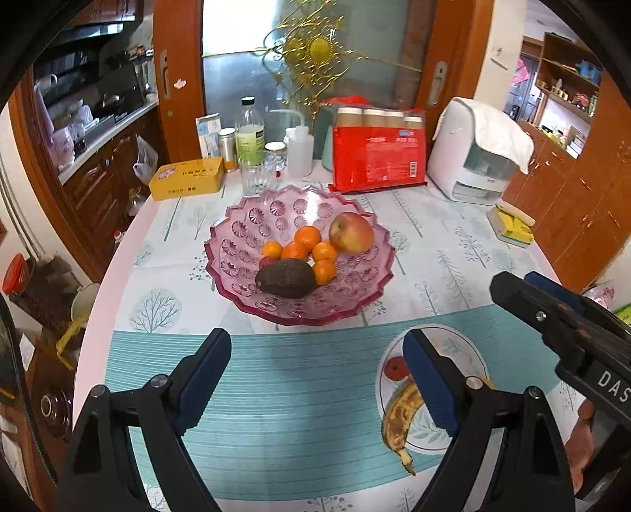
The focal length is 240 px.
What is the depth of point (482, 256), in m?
0.467
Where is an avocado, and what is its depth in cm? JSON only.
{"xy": [290, 278], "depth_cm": 32.1}
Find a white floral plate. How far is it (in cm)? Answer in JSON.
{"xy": [426, 438], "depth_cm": 23.9}
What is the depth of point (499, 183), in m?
0.532
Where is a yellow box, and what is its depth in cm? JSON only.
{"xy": [193, 177], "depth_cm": 48.1}
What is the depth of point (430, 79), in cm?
48.2
